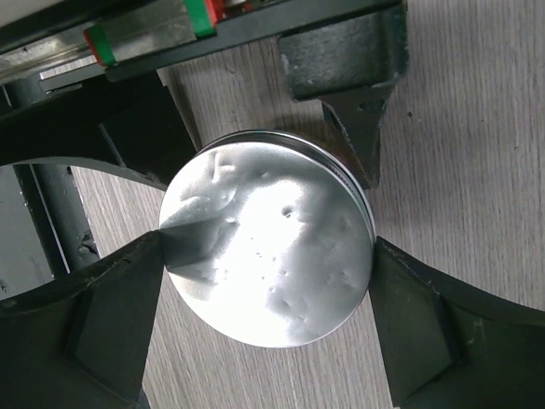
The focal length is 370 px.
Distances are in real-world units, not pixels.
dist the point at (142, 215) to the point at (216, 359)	4 inches
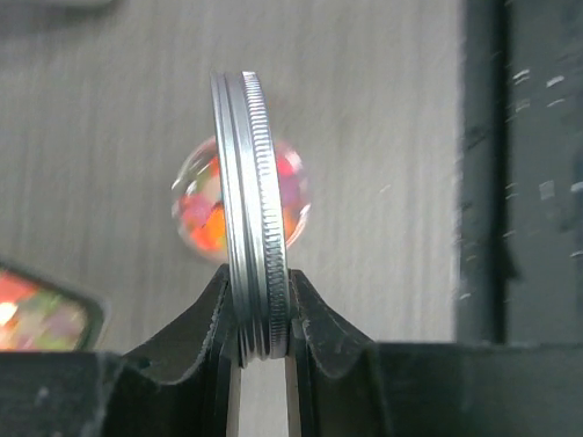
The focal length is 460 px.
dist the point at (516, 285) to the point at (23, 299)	14 inches
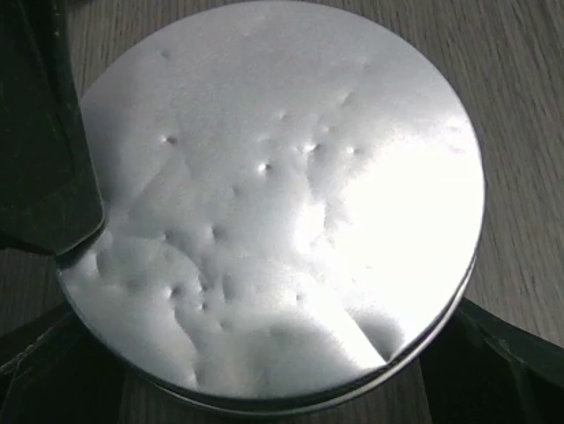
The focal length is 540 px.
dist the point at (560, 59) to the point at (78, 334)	7 inches
